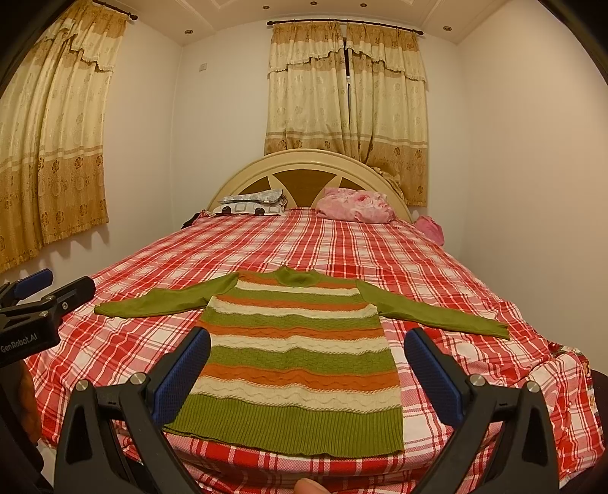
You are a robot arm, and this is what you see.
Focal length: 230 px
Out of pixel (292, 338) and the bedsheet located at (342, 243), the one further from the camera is the bedsheet located at (342, 243).
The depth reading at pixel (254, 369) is thirty-five centimetres.
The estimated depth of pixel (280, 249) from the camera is ninety-nine centimetres.
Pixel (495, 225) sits one hundred forty-four centimetres from the camera.
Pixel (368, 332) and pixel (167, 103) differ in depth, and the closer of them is pixel (368, 332).
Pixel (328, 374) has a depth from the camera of thirty-five centimetres.
